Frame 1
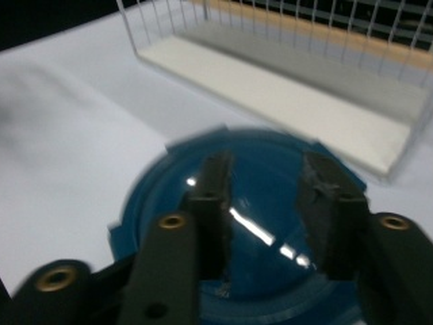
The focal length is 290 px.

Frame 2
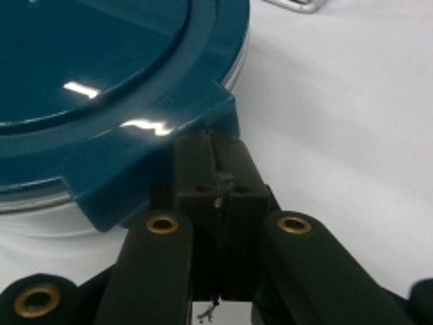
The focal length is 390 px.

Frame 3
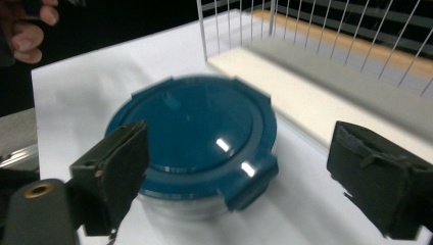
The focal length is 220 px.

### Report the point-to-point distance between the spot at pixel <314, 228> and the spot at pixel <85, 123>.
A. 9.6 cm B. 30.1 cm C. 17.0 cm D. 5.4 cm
B. 30.1 cm

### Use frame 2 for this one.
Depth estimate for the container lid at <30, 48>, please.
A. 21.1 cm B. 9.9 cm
B. 9.9 cm

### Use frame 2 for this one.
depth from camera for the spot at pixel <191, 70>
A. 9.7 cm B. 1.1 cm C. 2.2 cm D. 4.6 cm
A. 9.7 cm

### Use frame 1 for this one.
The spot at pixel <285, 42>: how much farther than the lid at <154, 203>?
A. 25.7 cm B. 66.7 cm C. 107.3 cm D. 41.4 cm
A. 25.7 cm

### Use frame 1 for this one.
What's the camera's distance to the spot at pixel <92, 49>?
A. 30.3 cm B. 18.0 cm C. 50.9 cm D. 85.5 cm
C. 50.9 cm

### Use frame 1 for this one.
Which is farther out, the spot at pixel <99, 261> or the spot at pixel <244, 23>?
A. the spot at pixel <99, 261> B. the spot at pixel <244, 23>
B. the spot at pixel <244, 23>

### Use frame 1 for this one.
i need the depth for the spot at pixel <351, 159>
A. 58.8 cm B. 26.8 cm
B. 26.8 cm

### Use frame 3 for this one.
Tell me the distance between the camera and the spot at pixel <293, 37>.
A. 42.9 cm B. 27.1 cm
A. 42.9 cm

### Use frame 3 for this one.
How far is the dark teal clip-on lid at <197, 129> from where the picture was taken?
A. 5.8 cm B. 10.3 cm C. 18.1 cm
C. 18.1 cm

